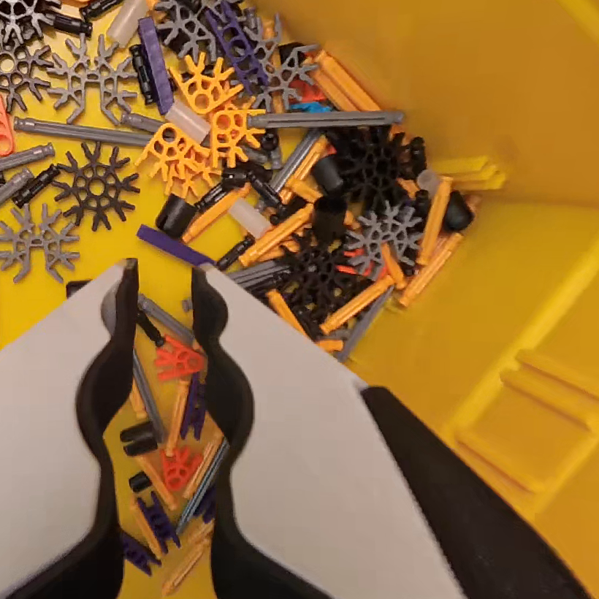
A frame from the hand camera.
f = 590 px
Q: Depth of the point at (263,249) minus depth of the point at (586,483)? [m]
A: 0.04 metres
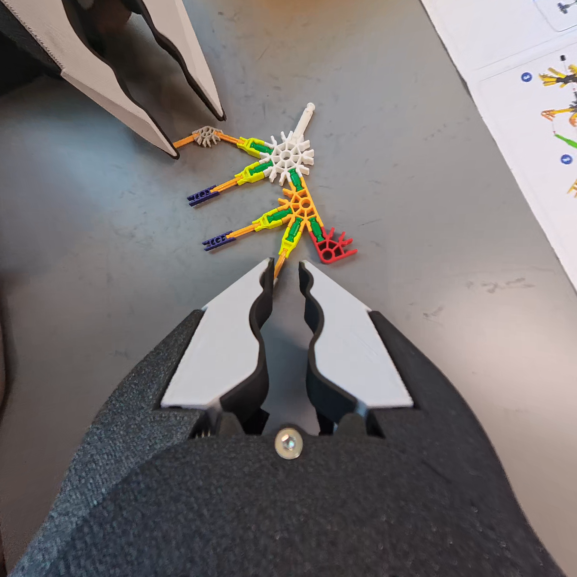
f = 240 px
Q: Depth of the point at (19,144) minus depth of the point at (124,396)? [m]
A: 0.13 metres
